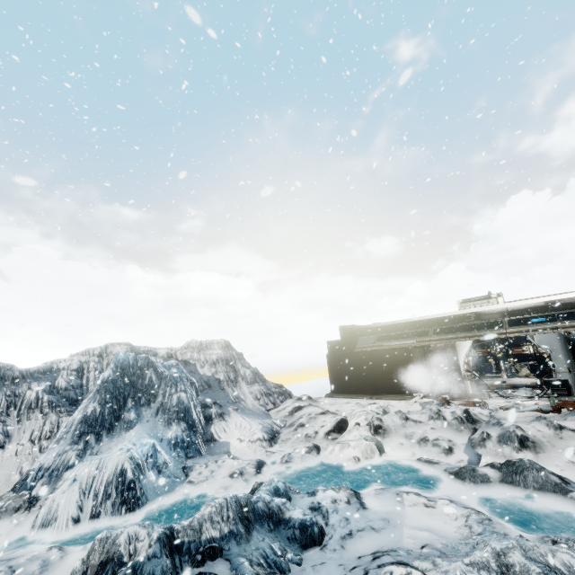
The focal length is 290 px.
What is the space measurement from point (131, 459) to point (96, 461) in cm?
123

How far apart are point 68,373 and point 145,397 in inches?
224

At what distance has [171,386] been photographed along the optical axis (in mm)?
15688

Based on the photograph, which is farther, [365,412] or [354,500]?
[365,412]

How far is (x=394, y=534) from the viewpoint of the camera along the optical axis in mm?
6371

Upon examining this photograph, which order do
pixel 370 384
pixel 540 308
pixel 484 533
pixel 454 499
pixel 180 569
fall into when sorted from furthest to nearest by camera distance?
pixel 370 384, pixel 540 308, pixel 454 499, pixel 484 533, pixel 180 569

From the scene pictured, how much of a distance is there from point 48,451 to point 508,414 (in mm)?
19093

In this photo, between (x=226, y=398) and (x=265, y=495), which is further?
(x=226, y=398)

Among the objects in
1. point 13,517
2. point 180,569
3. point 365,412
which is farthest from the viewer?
point 365,412

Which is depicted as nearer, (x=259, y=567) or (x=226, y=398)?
(x=259, y=567)

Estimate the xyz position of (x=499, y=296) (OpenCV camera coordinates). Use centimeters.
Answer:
(1376, 56, 1870)

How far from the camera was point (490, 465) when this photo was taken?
8.79m

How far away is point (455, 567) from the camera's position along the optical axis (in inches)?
191

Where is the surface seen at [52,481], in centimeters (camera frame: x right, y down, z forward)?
(-841, 693, 1029)

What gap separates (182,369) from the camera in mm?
18219

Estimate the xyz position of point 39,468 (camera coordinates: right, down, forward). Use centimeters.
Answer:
(-911, 667, 1059)

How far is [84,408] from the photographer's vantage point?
44.3ft

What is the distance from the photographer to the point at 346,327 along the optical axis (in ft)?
76.7

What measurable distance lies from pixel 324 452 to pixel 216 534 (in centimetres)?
679

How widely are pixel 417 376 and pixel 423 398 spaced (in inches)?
59.6

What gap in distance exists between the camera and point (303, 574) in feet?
17.5

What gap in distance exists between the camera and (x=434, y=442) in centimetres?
1054

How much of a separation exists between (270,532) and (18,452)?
505 inches
